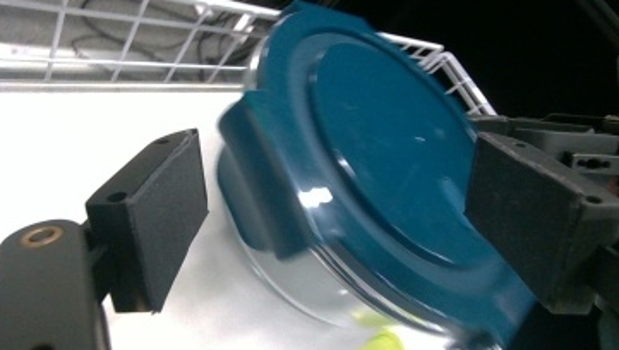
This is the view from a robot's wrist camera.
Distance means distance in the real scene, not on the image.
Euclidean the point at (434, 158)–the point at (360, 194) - 6.2 cm.
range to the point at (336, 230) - 11.0 cm.
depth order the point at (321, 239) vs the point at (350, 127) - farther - The point at (350, 127).
